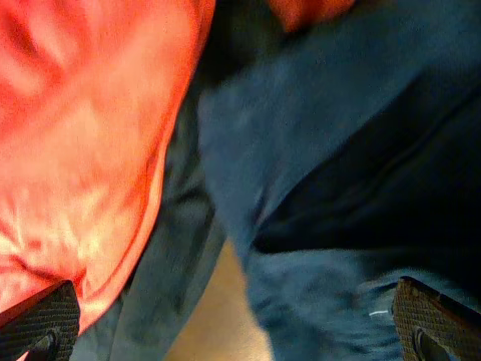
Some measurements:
What is the vertical displacement of the cloth at <388, 178> from the gripper axis in the end effector's frame (cm)?
Up: 0.7 centimeters.
please estimate depth for the cloth at <388, 178>
(A) 26.1 centimeters (B) 15.0 centimeters
B
How far left or right of the fingertips is the cloth at <388, 178>?
(A) left: 7.0 centimeters (B) right: 7.0 centimeters
B
